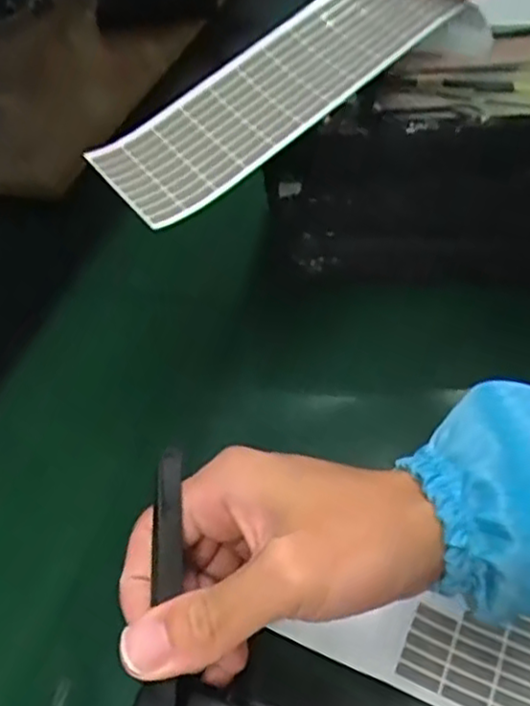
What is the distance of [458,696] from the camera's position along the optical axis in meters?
0.31

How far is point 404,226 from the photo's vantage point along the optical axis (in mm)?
471

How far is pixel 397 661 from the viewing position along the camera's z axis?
0.32 meters

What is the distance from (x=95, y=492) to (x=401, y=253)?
25.7cm

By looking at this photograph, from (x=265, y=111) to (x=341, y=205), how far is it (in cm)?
9.5

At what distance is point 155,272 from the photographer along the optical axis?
0.57m

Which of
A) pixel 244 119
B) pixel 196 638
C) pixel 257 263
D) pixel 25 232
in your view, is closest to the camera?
pixel 196 638

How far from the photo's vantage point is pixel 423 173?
44.8cm

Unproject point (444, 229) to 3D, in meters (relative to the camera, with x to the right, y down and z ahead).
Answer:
(0.122, -0.084, 0.467)

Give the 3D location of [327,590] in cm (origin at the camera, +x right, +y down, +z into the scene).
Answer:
(2.1, 7.8, 23.0)

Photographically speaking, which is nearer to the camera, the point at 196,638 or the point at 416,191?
the point at 196,638

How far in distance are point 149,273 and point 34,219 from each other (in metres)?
0.14

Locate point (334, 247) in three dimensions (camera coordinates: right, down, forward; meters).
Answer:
(0.049, -0.074, 0.488)

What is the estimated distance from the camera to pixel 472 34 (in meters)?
0.44

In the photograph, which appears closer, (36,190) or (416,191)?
(416,191)

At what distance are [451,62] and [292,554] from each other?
37.1cm

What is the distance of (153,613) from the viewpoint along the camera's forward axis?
0.24 metres

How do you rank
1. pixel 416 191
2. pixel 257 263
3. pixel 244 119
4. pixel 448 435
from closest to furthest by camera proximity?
pixel 448 435
pixel 244 119
pixel 416 191
pixel 257 263

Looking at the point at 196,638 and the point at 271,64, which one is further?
the point at 271,64

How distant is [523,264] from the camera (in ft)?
1.54

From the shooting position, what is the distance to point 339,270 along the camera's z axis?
49.8cm

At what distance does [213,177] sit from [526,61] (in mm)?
251

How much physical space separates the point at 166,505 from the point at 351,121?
0.29m
